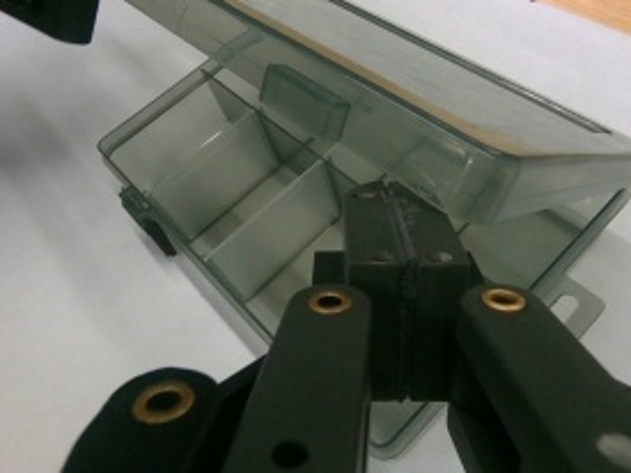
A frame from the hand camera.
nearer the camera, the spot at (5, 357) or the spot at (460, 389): spot at (460, 389)
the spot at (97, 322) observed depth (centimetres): 24.4
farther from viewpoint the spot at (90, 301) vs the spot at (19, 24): spot at (19, 24)
